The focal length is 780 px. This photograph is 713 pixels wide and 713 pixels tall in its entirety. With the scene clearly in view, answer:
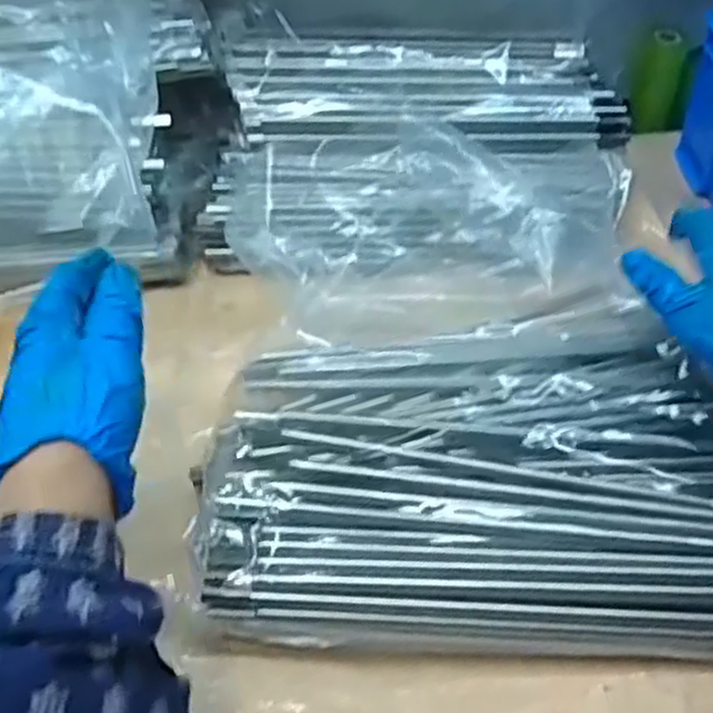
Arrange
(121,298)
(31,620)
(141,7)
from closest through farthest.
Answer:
(31,620) < (121,298) < (141,7)

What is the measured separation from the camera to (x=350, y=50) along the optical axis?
1.896 feet

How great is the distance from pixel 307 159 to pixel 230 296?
0.370 ft

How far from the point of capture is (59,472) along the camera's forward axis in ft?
1.017

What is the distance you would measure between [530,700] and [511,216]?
0.276 meters

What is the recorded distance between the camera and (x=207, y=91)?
593mm

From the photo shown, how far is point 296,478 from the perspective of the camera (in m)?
0.405

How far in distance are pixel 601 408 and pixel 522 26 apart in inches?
11.95

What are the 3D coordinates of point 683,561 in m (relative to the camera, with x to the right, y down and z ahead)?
(0.160, 0.100, 0.381)

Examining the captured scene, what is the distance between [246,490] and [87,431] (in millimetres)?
105

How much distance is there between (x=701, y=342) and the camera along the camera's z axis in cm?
39.1

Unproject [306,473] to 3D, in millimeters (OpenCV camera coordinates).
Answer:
(-25, 59, 407)

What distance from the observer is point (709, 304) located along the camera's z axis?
389 mm

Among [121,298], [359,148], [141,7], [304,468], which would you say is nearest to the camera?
[121,298]

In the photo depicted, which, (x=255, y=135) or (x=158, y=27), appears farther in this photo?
(x=255, y=135)

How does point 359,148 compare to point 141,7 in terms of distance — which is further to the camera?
point 359,148

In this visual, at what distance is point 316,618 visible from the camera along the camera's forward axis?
38.2cm

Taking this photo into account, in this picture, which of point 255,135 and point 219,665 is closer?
point 219,665

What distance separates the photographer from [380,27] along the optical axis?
1.892ft

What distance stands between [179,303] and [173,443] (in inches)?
4.51

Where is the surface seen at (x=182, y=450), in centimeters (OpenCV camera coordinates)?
(-10.5, 5.7, 48.3)

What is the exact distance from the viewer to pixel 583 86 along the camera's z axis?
568 millimetres

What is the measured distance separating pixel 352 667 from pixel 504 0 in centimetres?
45.5
